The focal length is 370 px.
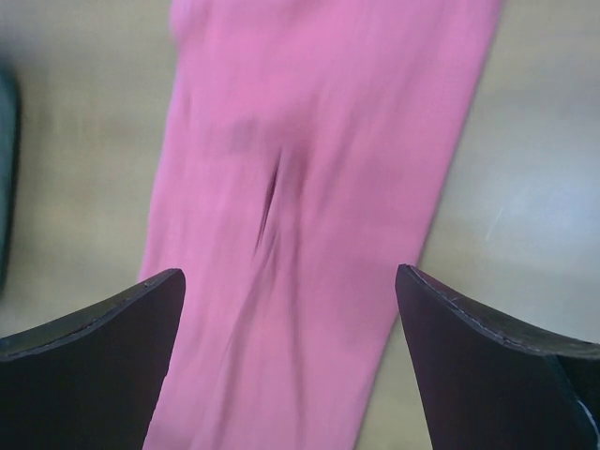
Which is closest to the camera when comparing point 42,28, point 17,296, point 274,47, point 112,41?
point 274,47

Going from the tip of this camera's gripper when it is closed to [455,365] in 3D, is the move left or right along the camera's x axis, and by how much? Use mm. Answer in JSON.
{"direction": "right", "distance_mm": 44}

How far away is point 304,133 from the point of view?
0.928ft

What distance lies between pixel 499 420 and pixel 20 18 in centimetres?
54.8

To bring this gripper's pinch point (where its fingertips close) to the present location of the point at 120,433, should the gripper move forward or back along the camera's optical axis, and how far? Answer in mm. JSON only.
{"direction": "back", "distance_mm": 52}

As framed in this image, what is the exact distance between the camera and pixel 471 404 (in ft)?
0.277

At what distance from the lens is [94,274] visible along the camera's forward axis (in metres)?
0.384

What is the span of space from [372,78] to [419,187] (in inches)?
3.29

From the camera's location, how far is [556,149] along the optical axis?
8.73 inches

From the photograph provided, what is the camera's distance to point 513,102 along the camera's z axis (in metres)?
0.228

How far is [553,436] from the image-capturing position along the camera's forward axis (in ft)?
0.199

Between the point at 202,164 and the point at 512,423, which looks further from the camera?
the point at 202,164

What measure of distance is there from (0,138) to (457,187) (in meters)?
0.442

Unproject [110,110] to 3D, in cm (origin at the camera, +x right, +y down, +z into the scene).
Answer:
(-18.7, -11.5, 35.9)

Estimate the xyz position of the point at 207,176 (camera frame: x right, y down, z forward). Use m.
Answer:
(-0.081, -0.044, 0.320)

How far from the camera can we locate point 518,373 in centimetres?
6.5

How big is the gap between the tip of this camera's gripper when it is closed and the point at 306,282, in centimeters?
14.5

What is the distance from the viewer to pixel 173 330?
0.452ft

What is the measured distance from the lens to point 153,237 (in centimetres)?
34.9

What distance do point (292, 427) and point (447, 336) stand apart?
0.255 m

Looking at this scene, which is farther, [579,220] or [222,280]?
[222,280]

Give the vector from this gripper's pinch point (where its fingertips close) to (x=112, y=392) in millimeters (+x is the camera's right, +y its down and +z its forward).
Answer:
(-43, 23, -56)

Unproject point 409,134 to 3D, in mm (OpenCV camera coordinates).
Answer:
(74, -64, 254)

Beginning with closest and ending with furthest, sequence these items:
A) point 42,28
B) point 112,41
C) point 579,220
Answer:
1. point 579,220
2. point 112,41
3. point 42,28

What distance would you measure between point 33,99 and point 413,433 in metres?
0.495

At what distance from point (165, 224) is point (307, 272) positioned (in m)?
0.146

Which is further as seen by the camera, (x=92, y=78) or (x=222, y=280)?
(x=92, y=78)
